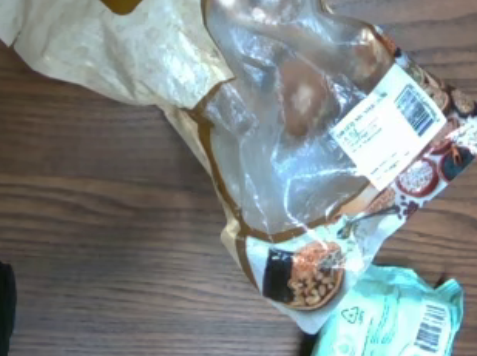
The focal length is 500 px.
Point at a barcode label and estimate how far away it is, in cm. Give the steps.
Location: (434, 319)
Edges: (425, 351), (439, 307)
Span in pixels = sqrt((439 - 425)^2 + (351 - 307)^2) = 46 px
Physical span: about 2.4 cm
Distance from the camera = focal length * physical span / span in pixels = 500 * 2.4 / 46 = 26.1 cm
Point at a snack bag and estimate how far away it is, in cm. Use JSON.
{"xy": [152, 3], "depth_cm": 20.0}
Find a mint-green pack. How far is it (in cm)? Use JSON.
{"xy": [389, 330], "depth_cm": 25.8}
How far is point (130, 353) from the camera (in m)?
0.259
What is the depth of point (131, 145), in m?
0.251
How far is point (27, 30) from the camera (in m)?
0.213
